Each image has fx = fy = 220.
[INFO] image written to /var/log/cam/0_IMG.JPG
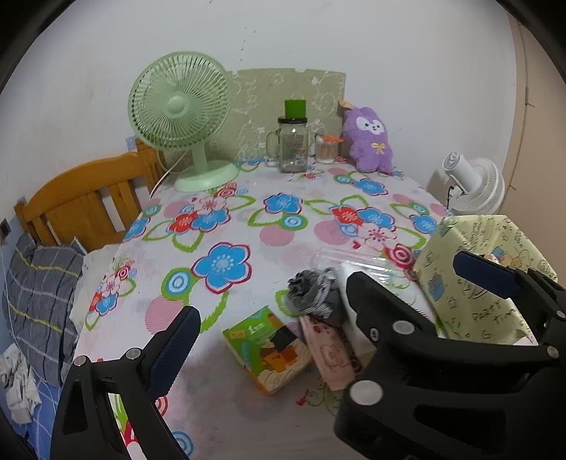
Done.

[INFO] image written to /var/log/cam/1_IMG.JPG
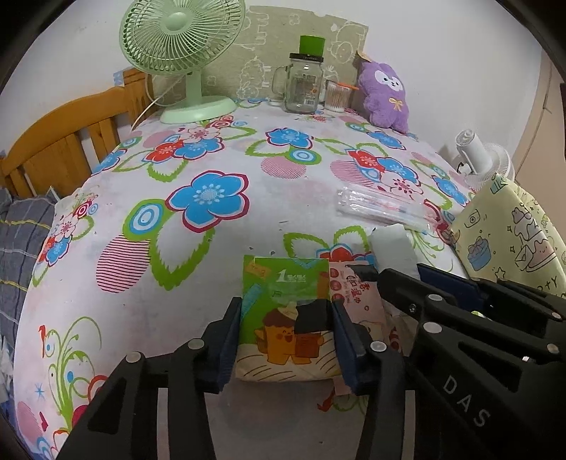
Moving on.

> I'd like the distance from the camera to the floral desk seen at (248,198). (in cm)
20.2 centimeters.
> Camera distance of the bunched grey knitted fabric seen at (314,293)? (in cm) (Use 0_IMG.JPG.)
18.2 centimeters.
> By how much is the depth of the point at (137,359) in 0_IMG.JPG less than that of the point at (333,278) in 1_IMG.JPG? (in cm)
8.3 centimeters.
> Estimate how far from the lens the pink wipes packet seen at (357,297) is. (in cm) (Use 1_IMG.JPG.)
13.5 centimeters.
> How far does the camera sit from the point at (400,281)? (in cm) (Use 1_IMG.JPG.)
10.6 centimeters.
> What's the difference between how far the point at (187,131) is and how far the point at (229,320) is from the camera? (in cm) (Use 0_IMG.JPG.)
12.5 centimeters.
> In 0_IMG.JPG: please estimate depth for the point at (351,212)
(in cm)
38.2 centimeters.
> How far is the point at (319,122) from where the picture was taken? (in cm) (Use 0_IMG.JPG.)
57.6 centimeters.
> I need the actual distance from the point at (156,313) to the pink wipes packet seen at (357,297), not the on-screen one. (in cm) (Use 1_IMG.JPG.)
13.4 centimeters.
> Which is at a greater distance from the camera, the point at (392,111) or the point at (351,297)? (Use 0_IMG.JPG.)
The point at (392,111).
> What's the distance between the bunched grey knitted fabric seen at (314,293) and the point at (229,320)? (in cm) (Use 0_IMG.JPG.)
10.3 centimeters.
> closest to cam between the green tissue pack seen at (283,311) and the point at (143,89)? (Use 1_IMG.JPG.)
The green tissue pack seen at (283,311).
